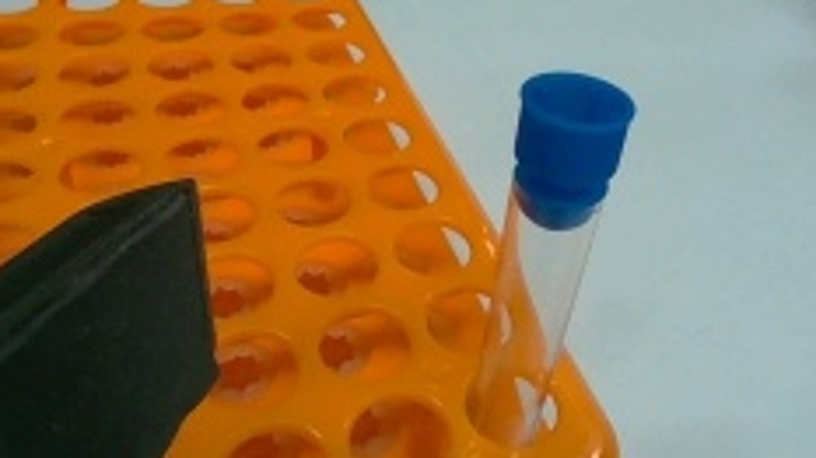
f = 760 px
Which half of the picture (right or left) would you mask so that the test tube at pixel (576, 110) disappears?
right
In a vertically flipped version of this photo, is the test tube on the right or left?
right
